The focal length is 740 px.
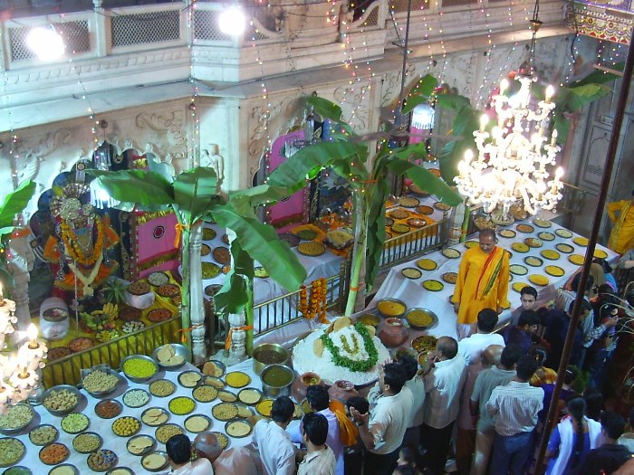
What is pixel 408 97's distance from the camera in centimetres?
839

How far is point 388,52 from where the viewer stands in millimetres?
8852

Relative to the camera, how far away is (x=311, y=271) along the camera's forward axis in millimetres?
9234

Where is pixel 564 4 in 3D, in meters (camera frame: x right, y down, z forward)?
(3.60, -3.38, 10.74)

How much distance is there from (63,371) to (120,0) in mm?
3773

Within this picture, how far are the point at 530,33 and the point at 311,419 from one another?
731cm

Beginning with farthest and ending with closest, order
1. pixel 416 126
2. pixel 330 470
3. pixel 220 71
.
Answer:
pixel 416 126, pixel 220 71, pixel 330 470

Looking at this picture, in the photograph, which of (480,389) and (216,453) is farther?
(480,389)

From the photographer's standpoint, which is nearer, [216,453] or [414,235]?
[216,453]

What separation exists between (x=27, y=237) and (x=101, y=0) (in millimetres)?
2159

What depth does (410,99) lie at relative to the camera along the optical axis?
826cm

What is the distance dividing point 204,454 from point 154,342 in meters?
2.74

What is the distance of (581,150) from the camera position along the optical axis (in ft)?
40.1

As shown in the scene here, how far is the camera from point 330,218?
10359 millimetres

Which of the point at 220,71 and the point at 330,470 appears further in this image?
the point at 220,71

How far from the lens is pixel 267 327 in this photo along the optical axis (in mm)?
8289

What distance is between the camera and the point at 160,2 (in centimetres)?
721

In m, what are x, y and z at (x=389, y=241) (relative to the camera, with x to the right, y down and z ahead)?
(0.93, 0.05, 9.46)

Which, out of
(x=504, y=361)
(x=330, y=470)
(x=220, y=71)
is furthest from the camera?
(x=220, y=71)

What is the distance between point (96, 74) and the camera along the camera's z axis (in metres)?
6.49

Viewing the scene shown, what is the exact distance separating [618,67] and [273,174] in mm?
6321

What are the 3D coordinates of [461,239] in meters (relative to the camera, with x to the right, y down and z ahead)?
(1.99, 0.02, 10.17)

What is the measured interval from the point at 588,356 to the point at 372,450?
3276mm
